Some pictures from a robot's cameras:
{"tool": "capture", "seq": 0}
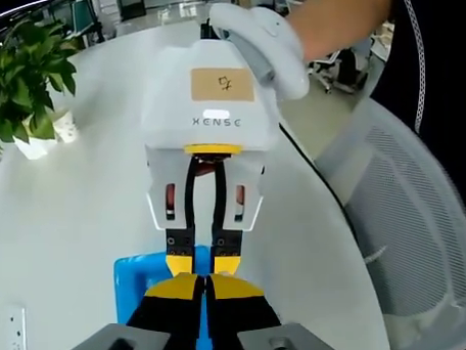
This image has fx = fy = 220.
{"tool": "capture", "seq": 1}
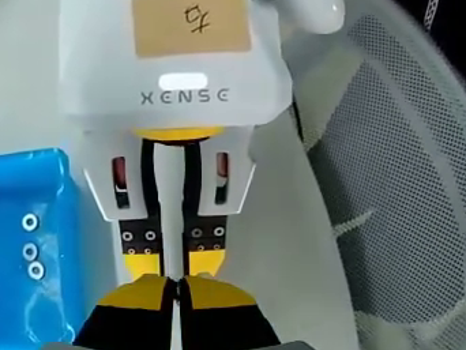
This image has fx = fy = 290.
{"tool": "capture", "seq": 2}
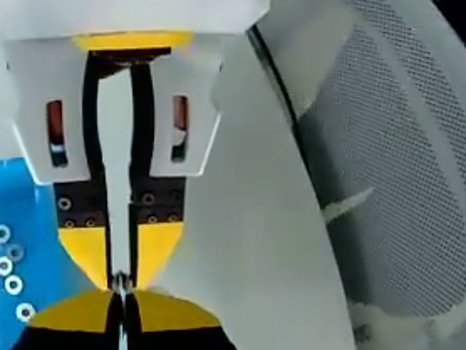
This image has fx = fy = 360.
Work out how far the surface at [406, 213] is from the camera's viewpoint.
294 millimeters
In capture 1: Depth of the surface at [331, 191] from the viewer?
311 millimeters
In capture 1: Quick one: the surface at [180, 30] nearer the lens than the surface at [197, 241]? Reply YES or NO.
YES
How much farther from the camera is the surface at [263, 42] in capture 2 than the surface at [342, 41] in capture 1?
91 millimeters
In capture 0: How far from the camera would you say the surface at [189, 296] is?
80 millimeters
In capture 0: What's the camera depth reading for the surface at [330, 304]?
238 millimeters
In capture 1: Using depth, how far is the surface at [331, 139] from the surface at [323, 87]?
61 millimeters
